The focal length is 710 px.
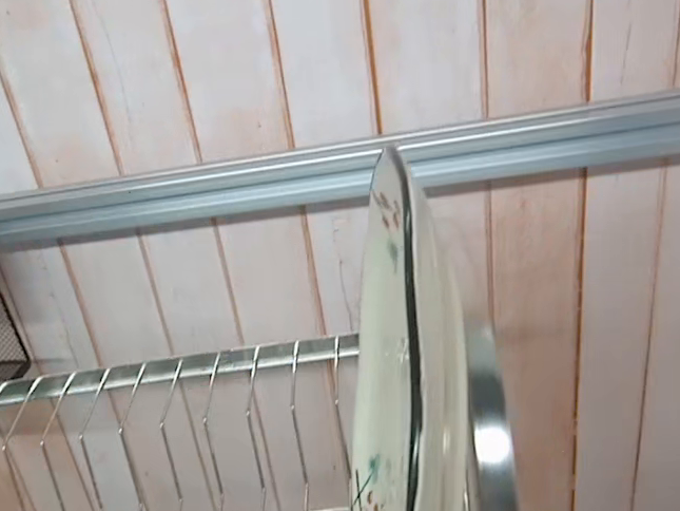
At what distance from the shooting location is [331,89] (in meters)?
0.536

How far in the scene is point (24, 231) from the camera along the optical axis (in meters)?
0.550

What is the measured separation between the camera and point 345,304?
59.9cm

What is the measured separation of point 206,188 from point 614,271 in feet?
1.027

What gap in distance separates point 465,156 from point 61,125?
0.312 metres

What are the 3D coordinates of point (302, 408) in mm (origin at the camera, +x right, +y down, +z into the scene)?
(-38, 135, 642)

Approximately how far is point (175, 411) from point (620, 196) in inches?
16.35

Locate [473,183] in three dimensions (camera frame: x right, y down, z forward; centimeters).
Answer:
(9.4, -4.5, 55.0)

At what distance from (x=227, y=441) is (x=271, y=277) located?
0.174 meters

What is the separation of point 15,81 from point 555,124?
398 mm

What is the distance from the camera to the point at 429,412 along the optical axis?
7.97 inches

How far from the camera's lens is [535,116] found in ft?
1.659

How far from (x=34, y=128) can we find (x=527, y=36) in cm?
37.3

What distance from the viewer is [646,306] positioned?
0.573 m

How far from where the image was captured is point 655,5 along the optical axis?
1.626 feet

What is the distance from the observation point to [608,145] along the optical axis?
0.489 metres

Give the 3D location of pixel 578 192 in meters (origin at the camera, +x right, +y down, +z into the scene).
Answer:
(0.168, -0.037, 0.546)

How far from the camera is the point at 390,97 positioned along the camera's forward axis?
1.749ft
